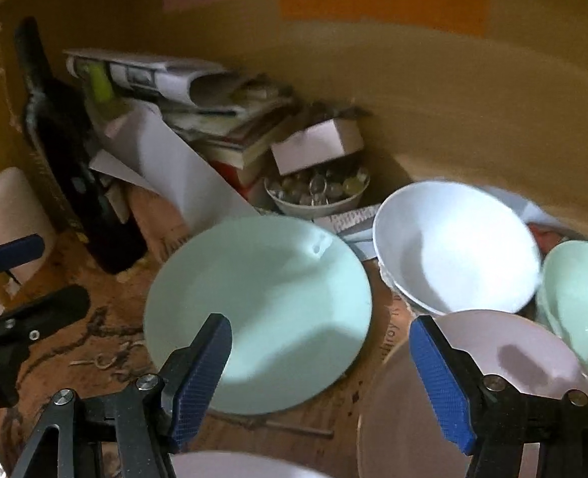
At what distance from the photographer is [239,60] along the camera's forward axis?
1.075ft

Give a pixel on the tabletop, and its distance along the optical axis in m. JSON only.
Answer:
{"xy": [277, 433], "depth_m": 0.173}

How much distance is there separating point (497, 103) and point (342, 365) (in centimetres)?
26.8

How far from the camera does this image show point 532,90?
7.74 inches

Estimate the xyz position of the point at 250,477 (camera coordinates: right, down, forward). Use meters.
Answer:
(-0.027, 0.127, 0.130)

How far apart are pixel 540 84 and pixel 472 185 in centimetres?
13.7

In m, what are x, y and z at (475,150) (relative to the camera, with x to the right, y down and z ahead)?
(0.183, -0.091, 0.268)

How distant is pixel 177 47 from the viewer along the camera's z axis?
34.6 cm

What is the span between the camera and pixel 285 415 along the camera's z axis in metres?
0.182

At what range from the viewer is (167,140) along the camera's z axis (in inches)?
10.46

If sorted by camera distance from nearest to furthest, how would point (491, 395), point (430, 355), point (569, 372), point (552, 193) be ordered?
point (491, 395) < point (430, 355) < point (569, 372) < point (552, 193)

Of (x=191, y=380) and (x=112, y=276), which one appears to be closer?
(x=191, y=380)

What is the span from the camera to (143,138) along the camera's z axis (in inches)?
10.49

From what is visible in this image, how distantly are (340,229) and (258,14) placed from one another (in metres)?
0.254

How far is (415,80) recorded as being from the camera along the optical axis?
0.841ft

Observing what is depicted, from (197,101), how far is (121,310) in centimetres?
20.6

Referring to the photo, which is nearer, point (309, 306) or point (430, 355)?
point (430, 355)

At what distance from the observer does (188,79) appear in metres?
0.225
